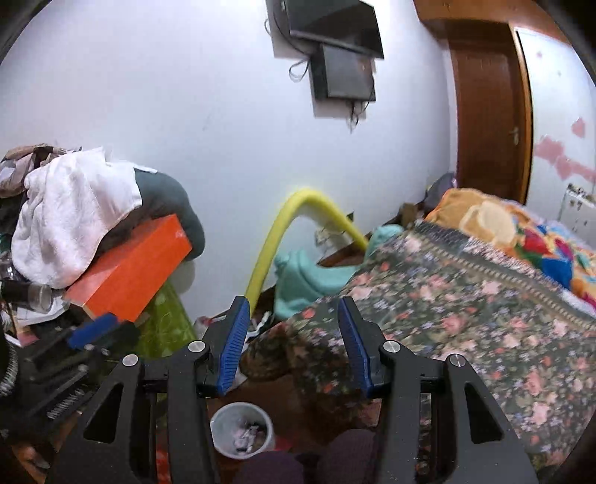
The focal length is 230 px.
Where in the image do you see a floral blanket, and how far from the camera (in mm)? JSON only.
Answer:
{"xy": [465, 317], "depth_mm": 365}

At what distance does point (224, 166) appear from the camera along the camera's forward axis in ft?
2.733

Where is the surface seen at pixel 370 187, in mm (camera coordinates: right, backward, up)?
(524, -1412, 382)

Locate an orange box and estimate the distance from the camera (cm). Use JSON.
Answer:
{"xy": [130, 268], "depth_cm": 31.9}

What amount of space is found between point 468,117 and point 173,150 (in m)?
2.972

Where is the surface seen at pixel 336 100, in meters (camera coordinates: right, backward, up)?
(0.241, -1.011, 0.762)

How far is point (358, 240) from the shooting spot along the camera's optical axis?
1347 mm

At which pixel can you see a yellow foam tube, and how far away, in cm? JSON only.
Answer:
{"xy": [272, 236], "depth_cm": 104.0}

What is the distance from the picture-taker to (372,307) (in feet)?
1.499

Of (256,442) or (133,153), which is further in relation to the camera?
(133,153)

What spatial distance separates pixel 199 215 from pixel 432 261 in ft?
2.708

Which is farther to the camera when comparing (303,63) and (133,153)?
(303,63)

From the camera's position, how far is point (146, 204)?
444 millimetres

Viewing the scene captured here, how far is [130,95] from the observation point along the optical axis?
51.6 centimetres

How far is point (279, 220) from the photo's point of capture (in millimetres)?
1033

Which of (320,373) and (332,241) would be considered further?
(332,241)

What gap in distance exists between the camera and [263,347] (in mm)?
499

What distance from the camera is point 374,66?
1063 mm

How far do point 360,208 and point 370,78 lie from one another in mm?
820

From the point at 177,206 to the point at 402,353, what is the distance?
609 mm
